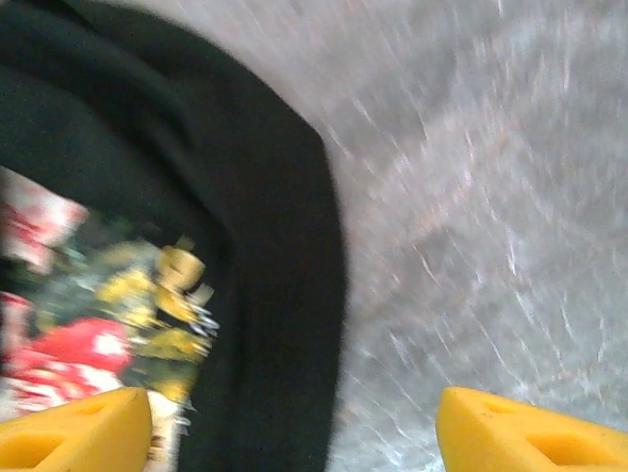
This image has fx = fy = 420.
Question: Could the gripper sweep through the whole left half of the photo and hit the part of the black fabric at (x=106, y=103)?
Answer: yes

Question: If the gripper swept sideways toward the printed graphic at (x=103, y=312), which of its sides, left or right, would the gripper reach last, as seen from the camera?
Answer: left

